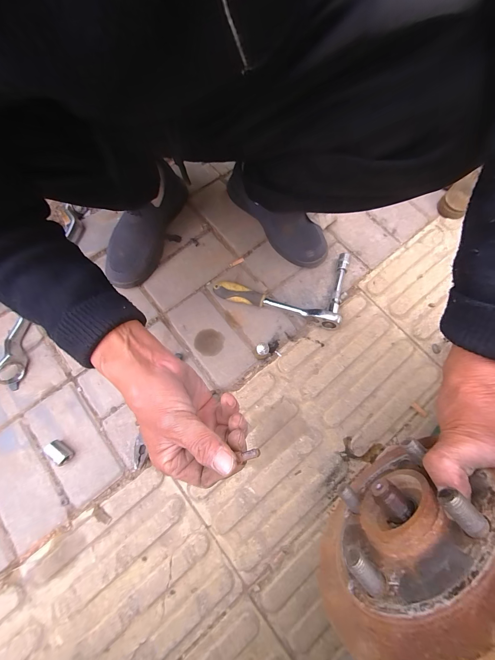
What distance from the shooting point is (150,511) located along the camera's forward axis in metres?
0.424

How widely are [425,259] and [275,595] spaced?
69.9 centimetres

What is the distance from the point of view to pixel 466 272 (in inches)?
7.57

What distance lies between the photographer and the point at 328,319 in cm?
47.7

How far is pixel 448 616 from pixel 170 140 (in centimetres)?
44.2

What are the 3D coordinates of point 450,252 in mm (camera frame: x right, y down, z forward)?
(461, -176, 585)

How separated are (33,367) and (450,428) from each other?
0.633 meters

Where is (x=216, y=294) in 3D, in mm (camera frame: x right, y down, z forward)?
(-66, -75, 539)

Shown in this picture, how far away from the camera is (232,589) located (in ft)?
1.311

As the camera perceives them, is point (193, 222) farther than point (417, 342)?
Yes

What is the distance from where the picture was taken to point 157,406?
0.698ft

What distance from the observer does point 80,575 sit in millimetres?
402

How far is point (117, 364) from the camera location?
23.5cm

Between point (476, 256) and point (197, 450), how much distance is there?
250mm

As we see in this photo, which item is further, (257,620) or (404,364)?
(404,364)

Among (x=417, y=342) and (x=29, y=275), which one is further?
(x=417, y=342)

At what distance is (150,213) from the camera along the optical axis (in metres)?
0.508

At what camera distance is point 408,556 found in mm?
161

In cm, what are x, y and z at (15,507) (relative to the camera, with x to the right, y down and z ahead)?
(-38.1, 29.2, 42.5)

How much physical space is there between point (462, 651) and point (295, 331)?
43.0 centimetres

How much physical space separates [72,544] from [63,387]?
25.1 cm
